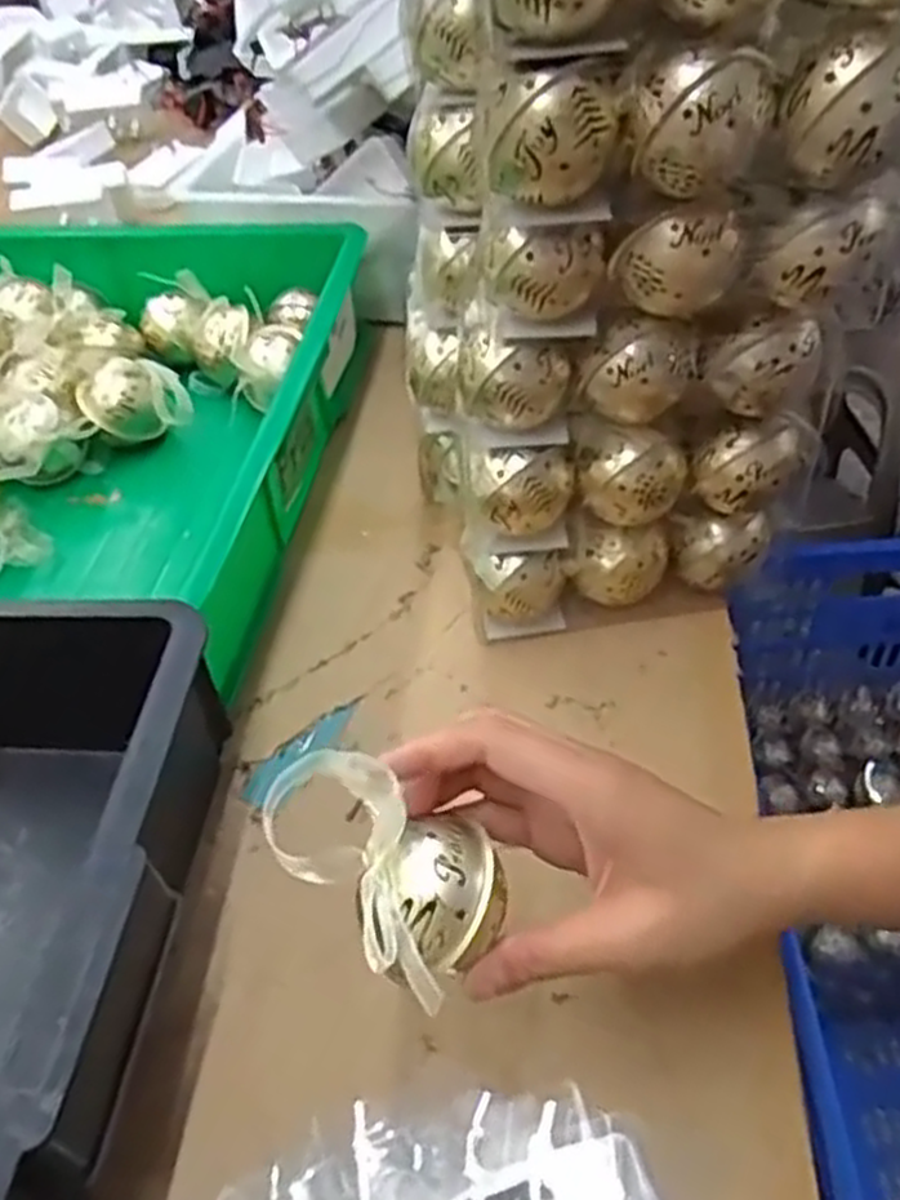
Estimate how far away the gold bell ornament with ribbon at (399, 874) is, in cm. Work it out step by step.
Endpoints: (277, 774), (489, 950)
Real size: about 10.1 cm
Size in pixels = sqrt((489 - 277)^2 + (950 - 774)^2) = 276 px
Focal length: about 960 px
Distance = focal length * real size / size in pixels = 960 * 10.1 / 276 = 35.1 cm
